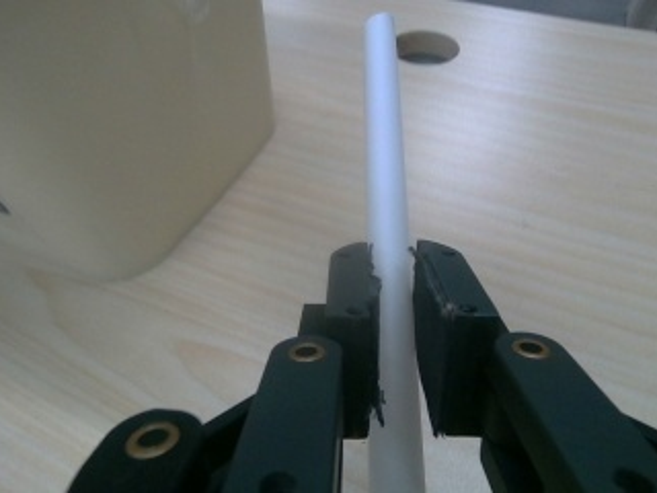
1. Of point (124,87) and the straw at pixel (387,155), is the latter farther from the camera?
no
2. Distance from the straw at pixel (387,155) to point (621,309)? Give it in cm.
That's roughly 12.8 cm.
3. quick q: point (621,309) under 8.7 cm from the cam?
no
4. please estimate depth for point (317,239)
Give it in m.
0.210 m or so.
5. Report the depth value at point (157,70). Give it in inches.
6.4 in or so.
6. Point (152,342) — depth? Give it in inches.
It's about 7.2 in away.
